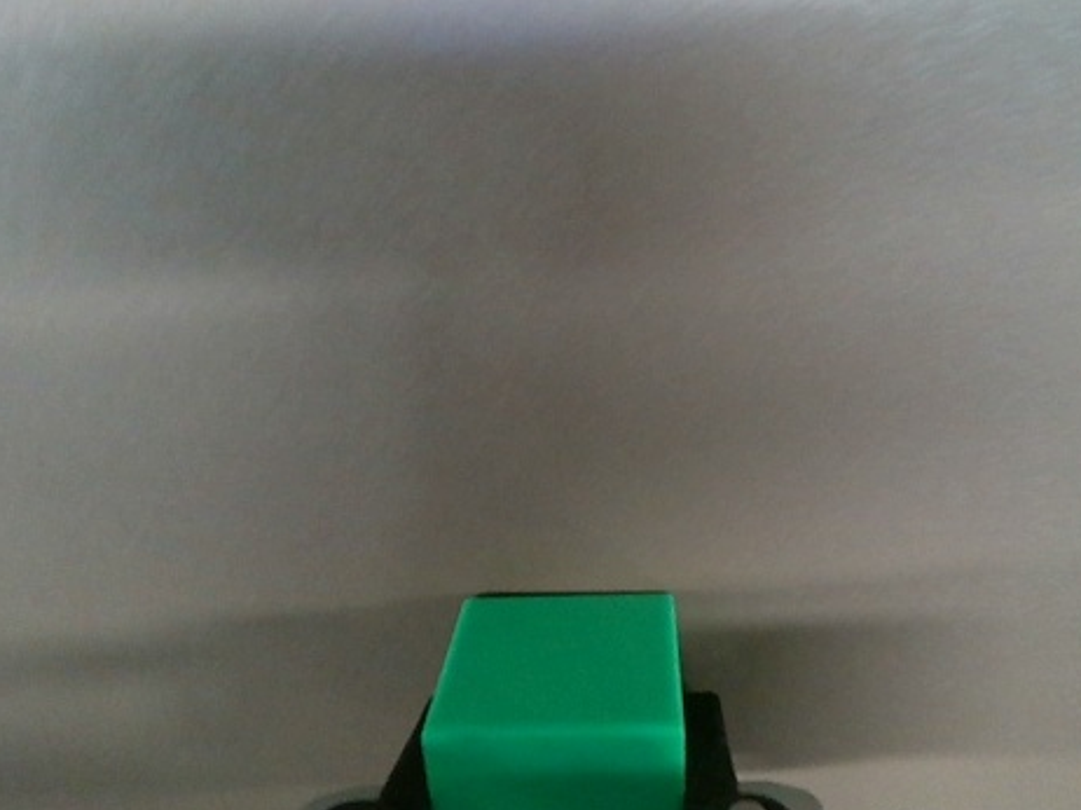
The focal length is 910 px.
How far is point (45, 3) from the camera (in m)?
0.12
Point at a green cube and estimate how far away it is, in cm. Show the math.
Location: (558, 759)
Endpoints: (424, 764), (684, 760)
Size in the image = √((684 − 424)² + (764 − 760)²) = 260 px
True size ≈ 3.3 cm
Distance = focal length × true size / size in the image = 910 × 3.3 / 260 = 11.6 cm
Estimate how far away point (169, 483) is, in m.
0.14
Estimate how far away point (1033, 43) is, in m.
0.11
